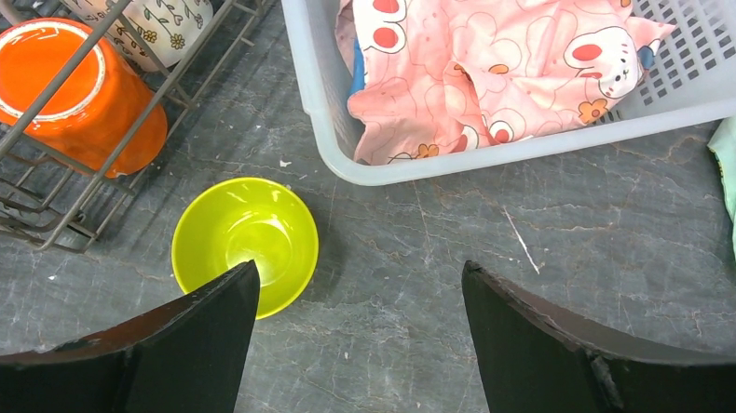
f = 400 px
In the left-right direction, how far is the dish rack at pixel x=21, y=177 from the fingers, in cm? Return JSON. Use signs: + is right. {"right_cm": -31.7}
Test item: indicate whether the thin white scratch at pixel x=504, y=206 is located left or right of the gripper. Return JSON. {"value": "right"}
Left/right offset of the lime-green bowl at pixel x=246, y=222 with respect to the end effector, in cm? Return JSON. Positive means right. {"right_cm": -10.2}
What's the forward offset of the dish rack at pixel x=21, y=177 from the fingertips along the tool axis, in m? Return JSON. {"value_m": 0.187}
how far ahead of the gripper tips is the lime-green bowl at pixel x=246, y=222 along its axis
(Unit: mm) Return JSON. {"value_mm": 144}
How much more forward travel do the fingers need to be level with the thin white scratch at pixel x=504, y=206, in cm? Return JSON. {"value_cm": 17.0}
